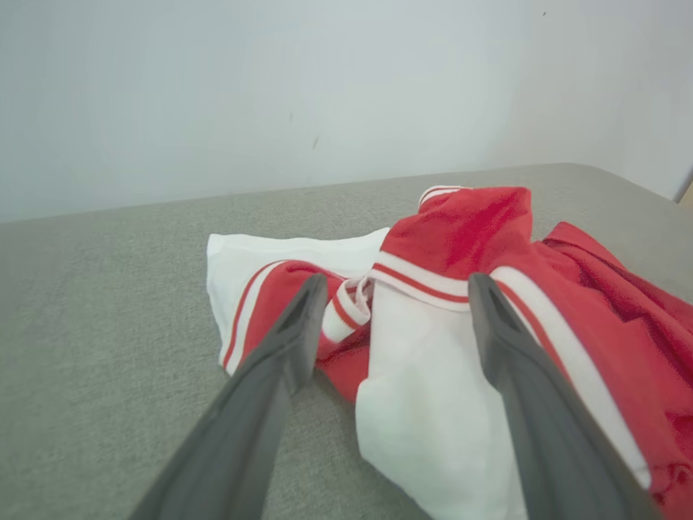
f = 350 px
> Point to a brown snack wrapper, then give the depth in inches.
No brown snack wrapper in view, so I can't say.
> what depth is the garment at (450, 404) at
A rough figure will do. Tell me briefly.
5 in or so.
